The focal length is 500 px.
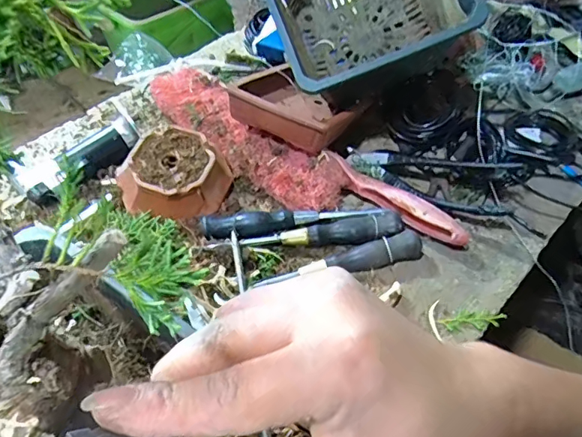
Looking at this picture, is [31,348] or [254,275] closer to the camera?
[31,348]

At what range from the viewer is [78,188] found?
49.0cm

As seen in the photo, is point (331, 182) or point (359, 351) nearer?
point (359, 351)

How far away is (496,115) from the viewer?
554mm

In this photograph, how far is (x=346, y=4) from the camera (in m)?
0.57

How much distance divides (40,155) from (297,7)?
1.086 feet

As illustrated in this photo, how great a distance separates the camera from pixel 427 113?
56.4 cm

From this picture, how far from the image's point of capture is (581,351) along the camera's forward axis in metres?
0.85

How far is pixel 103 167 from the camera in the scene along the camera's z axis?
0.51 metres

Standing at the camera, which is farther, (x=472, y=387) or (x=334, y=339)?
(x=472, y=387)

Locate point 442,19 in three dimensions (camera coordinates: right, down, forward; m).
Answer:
(0.153, -0.199, 0.500)

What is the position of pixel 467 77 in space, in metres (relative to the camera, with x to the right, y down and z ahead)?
(0.184, -0.147, 0.519)

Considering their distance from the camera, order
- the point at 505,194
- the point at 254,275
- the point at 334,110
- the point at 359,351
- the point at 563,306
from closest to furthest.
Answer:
the point at 359,351, the point at 254,275, the point at 505,194, the point at 334,110, the point at 563,306

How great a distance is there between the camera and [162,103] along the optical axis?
0.56 m

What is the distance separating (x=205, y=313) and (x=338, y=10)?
1.260ft

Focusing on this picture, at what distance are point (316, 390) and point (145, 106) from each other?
19.80 inches

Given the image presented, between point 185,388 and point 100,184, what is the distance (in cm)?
37.6

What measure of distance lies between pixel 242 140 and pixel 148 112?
0.15m

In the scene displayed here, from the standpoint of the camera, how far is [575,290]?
106.4 cm

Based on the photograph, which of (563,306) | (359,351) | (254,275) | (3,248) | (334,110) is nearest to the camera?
(359,351)

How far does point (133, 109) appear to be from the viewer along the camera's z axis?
589 mm

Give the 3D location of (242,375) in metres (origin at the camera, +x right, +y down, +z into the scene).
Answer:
(-0.017, 0.054, 0.170)

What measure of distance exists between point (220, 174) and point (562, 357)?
29.35 inches
